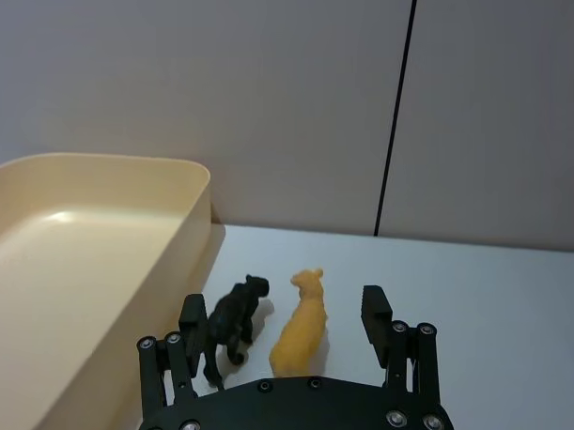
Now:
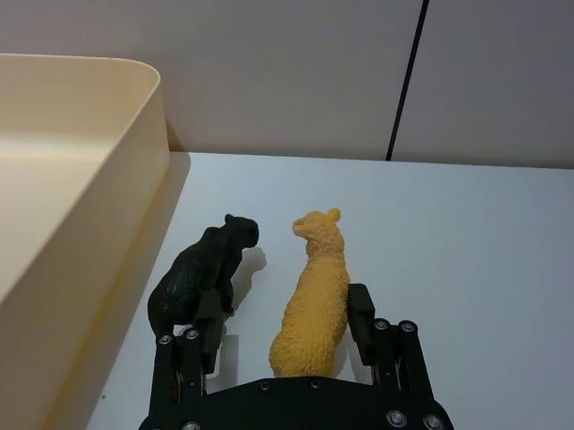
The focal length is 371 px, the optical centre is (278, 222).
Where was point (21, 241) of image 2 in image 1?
[106, 285]
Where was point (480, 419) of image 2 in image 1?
hidden
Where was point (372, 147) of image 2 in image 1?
[362, 225]
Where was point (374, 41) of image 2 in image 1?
[359, 153]
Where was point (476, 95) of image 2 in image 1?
[438, 190]
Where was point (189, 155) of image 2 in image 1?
[224, 227]
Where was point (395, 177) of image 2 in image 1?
[378, 249]
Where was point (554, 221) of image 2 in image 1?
[500, 286]
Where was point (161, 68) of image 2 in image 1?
[211, 168]
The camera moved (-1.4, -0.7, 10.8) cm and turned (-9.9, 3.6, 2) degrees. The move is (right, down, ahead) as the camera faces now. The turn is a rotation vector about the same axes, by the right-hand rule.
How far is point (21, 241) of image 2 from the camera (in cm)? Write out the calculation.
In image 1: (106, 285)
Lens distortion: small
With the camera's turn undone = (106, 285) rotated by (9.9, -3.6, -2) degrees = (81, 228)
Parallax in x = 81 - 21 = 60 px
Pixels from centre = 81 - 278 = -197 px
Depth = (focal length × move right - pixels from centre × move ahead) / parallax = (371 × (-1.4) - (-197) × 10.8) / 60 = (-519.4 - (-2127.6)) / 60 = 1608.2 / 60 = 26.8 cm
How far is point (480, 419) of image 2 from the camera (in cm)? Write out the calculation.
In image 1: hidden, so can't triangulate
Depth ≈ 19.3 cm
